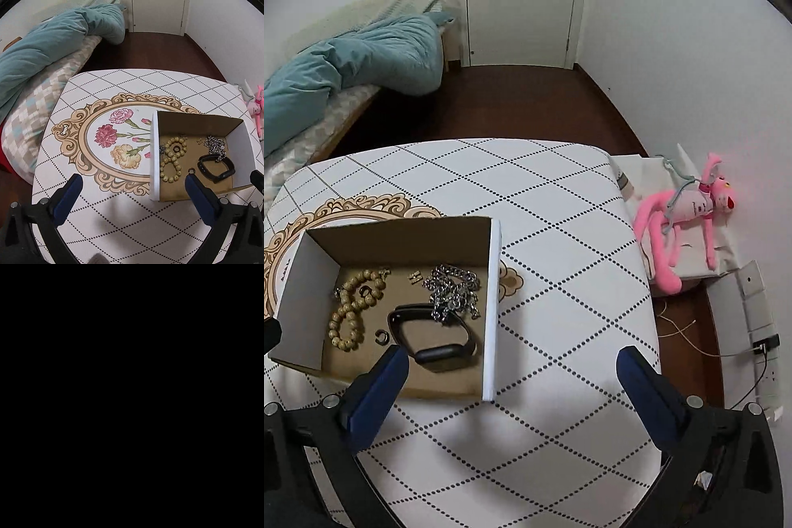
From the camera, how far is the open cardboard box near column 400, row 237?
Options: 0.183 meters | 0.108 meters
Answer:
0.183 meters
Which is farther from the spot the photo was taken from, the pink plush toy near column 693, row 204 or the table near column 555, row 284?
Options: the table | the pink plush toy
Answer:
the pink plush toy
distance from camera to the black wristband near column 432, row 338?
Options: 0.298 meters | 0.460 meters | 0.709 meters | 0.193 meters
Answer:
0.193 meters
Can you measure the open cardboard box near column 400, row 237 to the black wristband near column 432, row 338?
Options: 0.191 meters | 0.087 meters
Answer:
0.087 meters
